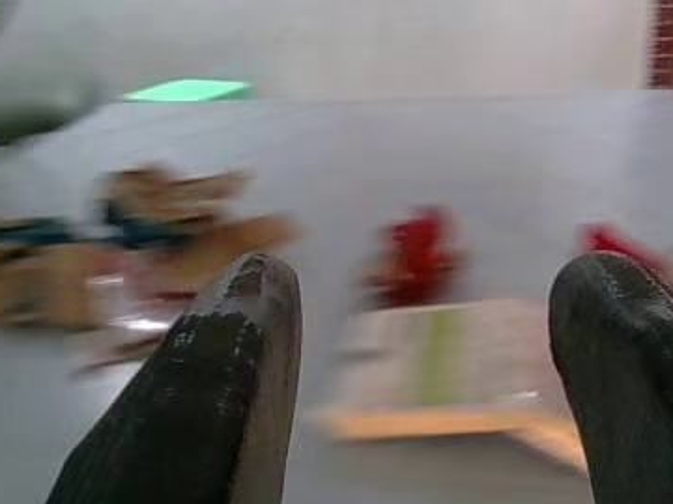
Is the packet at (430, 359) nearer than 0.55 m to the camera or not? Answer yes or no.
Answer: Yes
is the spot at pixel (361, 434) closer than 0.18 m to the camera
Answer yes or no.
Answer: No
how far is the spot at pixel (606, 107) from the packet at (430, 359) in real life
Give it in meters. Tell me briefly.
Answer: The 3D distance between the packet at (430, 359) and the spot at pixel (606, 107) comes to 0.650 m.
